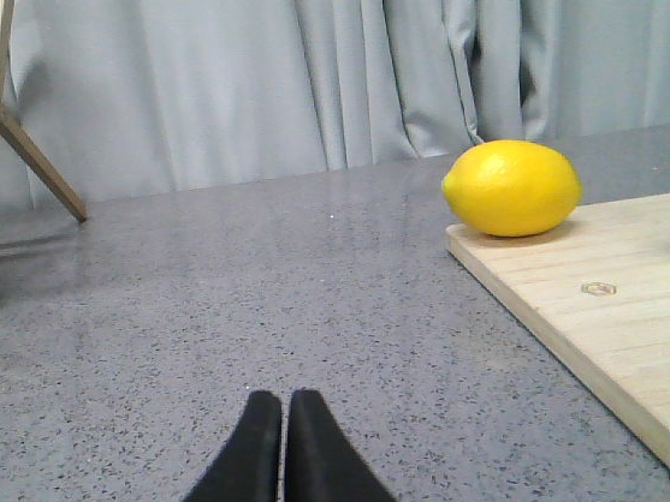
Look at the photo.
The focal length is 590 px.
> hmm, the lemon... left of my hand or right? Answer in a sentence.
From the hand's current position, the lemon is to the right.
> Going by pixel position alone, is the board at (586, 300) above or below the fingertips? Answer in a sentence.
In the picture, the board at (586, 300) is above the fingertips.
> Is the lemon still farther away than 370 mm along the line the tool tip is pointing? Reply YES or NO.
NO
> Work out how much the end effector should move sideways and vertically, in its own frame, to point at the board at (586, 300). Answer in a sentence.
Aligning the claw with the board at (586, 300) in gripper coordinates takes 159 mm right and 55 mm down.
